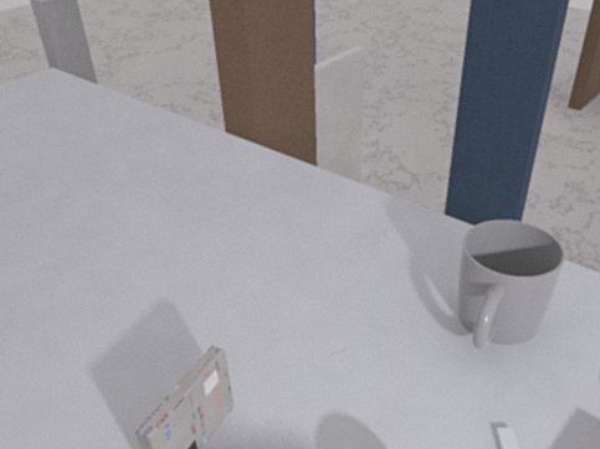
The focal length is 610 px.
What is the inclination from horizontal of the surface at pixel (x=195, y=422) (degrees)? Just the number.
90
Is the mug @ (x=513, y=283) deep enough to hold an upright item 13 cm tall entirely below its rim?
Nope.
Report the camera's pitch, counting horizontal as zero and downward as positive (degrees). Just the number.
34
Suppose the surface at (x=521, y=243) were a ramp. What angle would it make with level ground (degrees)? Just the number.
88
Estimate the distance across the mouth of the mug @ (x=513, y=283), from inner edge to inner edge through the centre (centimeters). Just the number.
7
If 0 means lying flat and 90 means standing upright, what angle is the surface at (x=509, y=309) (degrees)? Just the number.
87
